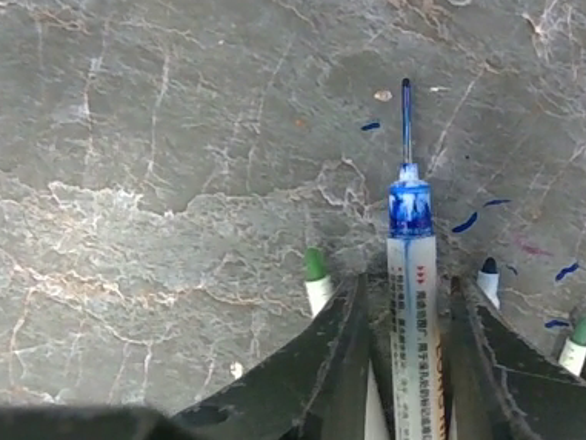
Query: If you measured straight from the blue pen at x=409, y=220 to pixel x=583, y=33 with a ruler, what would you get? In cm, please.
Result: Somewhere around 5.8 cm.
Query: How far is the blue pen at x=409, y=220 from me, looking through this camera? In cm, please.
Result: That's 14.4 cm.
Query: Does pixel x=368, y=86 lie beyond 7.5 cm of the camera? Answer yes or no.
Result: yes
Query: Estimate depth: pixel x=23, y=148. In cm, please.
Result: 16.0 cm from the camera.
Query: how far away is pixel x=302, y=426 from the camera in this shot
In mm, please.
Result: I'd estimate 72 mm.
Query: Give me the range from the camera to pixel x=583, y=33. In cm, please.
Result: About 14.0 cm.
